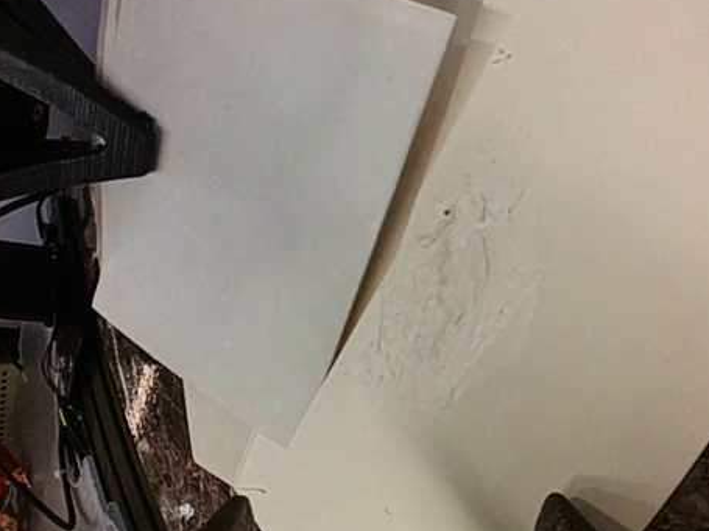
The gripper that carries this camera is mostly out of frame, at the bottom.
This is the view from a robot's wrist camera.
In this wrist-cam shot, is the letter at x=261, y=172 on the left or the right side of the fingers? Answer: left
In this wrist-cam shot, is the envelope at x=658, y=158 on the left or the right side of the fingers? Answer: right
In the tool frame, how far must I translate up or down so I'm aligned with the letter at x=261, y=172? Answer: up 0.047 m
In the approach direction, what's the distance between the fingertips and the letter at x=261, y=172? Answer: approximately 0.072 m
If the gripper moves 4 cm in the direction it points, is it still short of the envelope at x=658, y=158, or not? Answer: no
